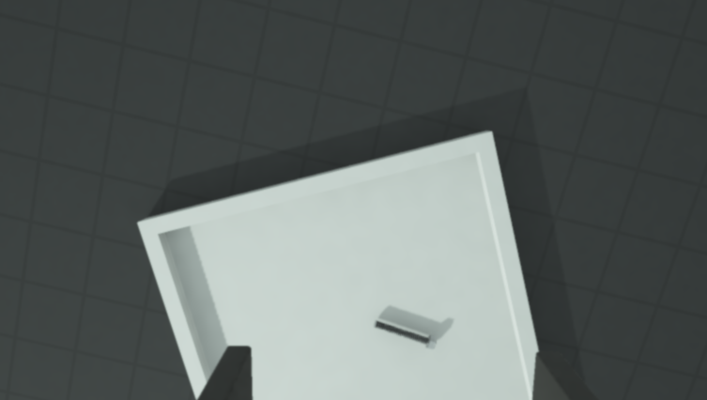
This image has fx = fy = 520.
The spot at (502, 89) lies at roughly 0.243 m from the camera.
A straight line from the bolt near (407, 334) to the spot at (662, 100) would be 0.164 m long.
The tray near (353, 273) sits 0.255 m from the camera.
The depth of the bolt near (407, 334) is 0.254 m.
